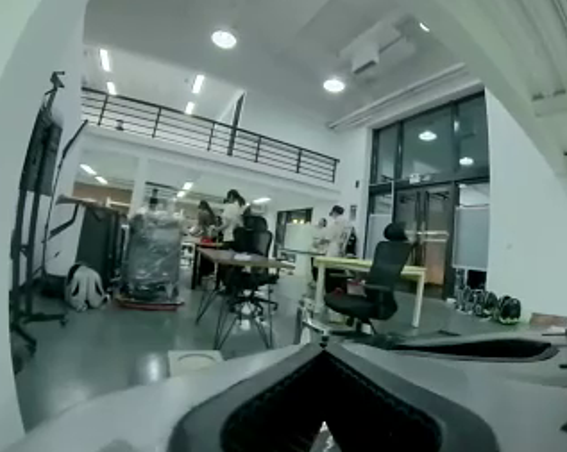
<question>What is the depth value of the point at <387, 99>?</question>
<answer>5.39 m</answer>
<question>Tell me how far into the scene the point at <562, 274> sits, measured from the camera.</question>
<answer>2.63 m</answer>
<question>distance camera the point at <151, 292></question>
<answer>2.70 m</answer>
